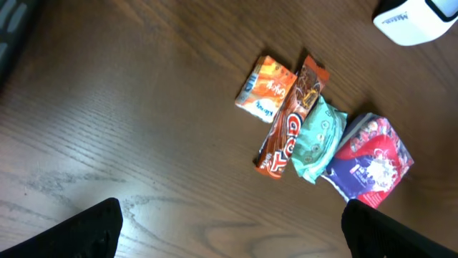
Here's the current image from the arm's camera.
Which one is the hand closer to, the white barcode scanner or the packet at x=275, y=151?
Pretty sure it's the packet.
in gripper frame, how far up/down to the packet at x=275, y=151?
Shift 102 mm down.
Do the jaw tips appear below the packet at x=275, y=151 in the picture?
Yes.
